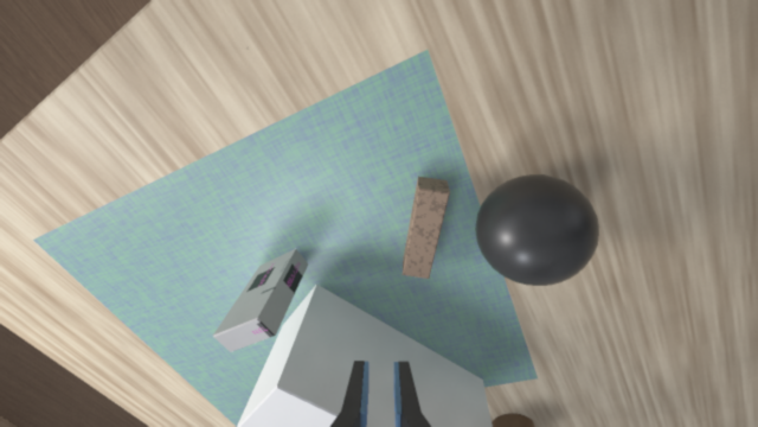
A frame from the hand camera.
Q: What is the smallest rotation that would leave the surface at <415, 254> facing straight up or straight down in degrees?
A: 0°
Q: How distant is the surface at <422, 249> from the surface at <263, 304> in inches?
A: 4 inches
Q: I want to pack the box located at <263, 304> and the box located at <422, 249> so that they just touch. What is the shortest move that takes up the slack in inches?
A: 3 inches
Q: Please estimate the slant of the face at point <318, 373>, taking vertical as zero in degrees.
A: 0°
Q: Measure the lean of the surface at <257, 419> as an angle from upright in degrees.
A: 89°
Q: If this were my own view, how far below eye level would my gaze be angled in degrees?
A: 60°
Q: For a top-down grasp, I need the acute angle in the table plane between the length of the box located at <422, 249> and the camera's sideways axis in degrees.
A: 84°
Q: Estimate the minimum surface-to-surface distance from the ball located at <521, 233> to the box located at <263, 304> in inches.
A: 5 inches
